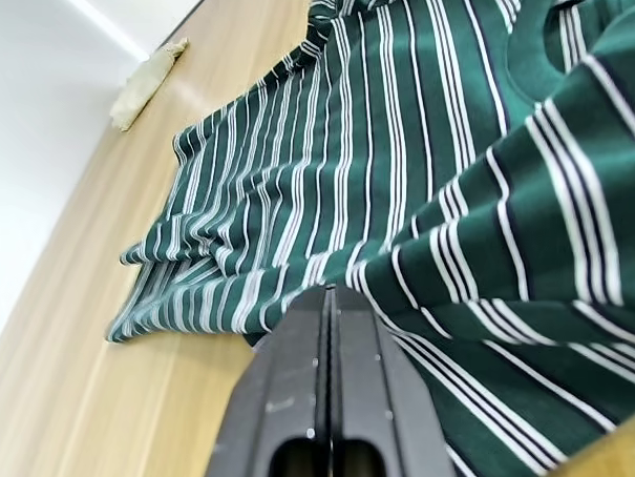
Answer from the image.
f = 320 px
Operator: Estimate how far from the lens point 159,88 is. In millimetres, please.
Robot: 656 mm from the camera.
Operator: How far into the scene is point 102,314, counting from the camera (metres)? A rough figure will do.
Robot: That's 0.34 m.
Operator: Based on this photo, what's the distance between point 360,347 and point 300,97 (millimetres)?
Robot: That's roughly 269 mm.
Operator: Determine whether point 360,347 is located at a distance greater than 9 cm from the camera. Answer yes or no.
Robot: No.
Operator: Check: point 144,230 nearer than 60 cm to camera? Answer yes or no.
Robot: Yes.
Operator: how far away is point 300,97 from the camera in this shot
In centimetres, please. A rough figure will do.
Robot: About 29 cm.
